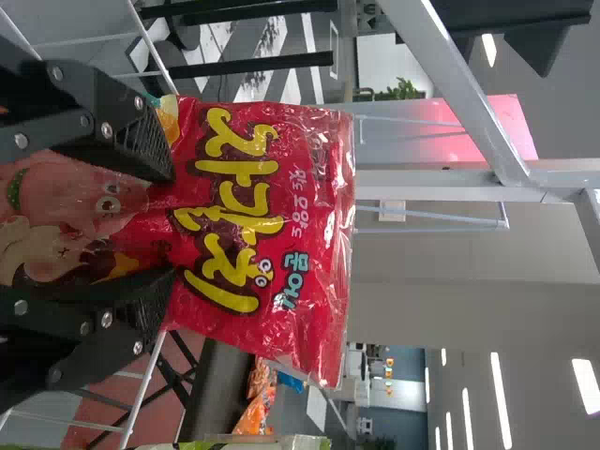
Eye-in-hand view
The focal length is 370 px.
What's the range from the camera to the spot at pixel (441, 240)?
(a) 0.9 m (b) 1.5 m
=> (b)
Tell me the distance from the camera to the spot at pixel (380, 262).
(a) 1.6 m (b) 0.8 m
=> (a)
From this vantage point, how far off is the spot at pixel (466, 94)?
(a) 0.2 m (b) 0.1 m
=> (a)
